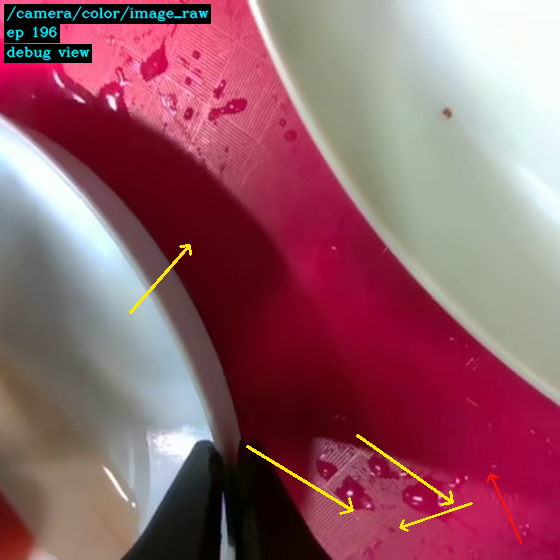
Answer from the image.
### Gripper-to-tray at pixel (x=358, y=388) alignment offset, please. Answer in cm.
Right: 2.5 cm; up: 1.2 cm

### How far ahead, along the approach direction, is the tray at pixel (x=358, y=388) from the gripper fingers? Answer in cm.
Approximately 0.7 cm

